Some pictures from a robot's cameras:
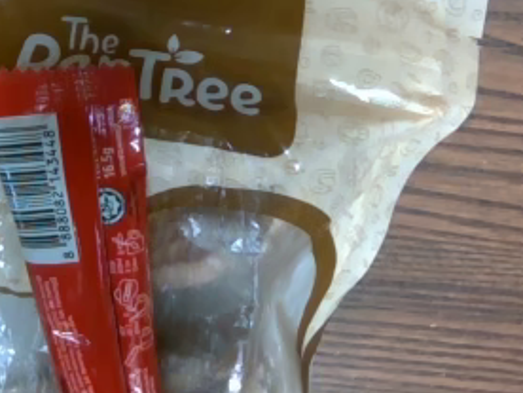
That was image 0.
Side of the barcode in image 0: left.
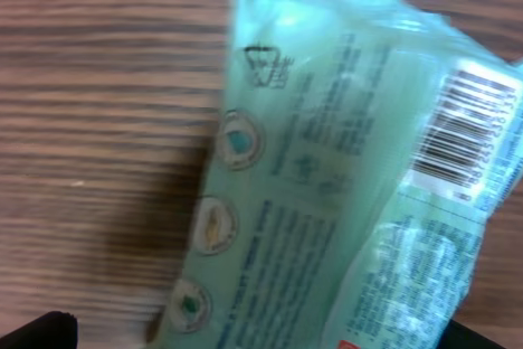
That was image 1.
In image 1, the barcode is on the right.
